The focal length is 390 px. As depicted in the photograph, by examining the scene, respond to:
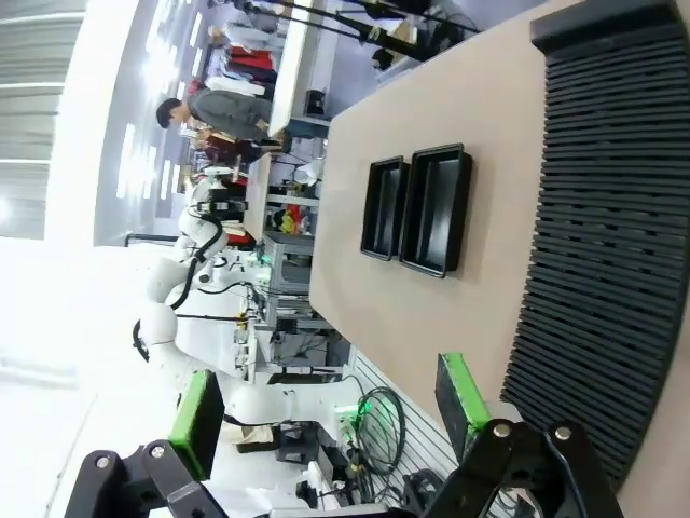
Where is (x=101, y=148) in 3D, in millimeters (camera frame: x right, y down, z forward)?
(-2575, -1254, 3420)

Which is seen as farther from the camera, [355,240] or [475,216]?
[355,240]

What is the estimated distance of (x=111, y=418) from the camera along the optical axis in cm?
334.0

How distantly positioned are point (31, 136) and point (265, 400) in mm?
4178

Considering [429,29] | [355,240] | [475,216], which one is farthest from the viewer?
[429,29]

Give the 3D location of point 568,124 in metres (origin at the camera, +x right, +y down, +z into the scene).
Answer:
(0.225, -0.145, 0.334)

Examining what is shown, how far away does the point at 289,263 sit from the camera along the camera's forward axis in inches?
119.99

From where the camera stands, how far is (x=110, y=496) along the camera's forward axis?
2.97 inches

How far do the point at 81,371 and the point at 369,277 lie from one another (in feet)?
14.319

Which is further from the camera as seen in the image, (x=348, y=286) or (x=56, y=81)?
(x=56, y=81)

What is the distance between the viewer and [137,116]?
429.6 centimetres

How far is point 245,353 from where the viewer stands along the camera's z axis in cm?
273.9

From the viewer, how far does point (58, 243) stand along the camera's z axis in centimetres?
340.2

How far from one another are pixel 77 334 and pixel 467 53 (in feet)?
14.979

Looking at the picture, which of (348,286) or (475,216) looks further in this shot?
(348,286)

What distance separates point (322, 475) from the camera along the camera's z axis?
4.025 ft

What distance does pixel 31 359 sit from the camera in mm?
3400

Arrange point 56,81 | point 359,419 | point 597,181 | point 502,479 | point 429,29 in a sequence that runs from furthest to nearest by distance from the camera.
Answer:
point 56,81 → point 429,29 → point 359,419 → point 597,181 → point 502,479

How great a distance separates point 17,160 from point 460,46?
4586mm

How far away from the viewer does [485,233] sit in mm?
489

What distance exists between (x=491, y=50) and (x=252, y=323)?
2.639 metres

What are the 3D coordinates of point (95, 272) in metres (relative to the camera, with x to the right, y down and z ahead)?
(-2.709, 0.052, 3.616)

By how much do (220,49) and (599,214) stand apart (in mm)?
6635
